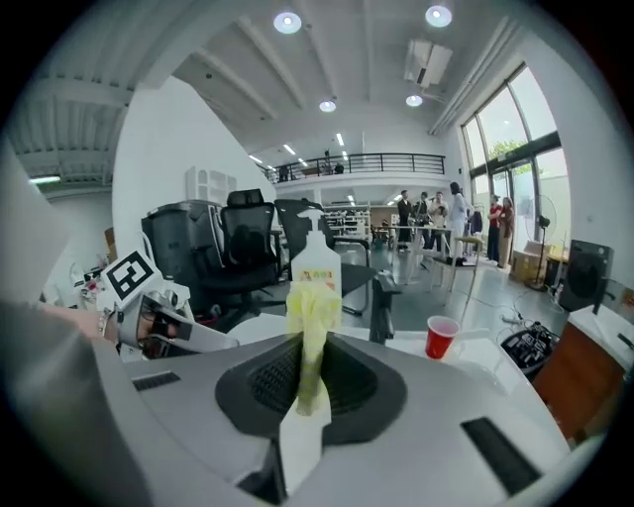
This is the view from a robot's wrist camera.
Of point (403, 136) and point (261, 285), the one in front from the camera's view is point (261, 285).
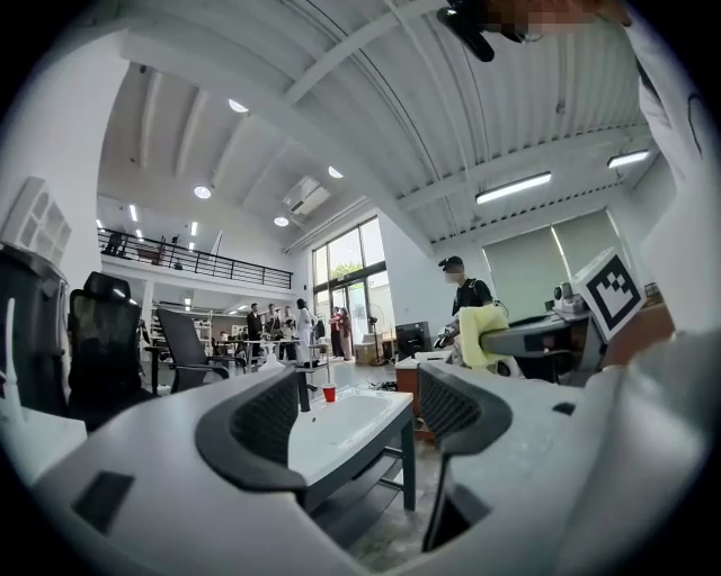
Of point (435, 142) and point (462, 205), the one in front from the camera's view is point (435, 142).
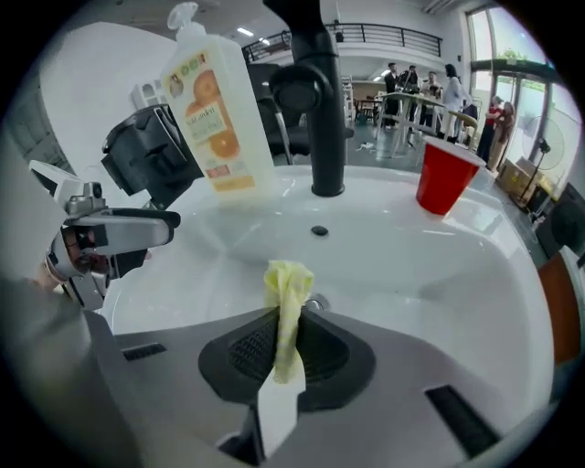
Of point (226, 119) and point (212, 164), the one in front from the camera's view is point (226, 119).
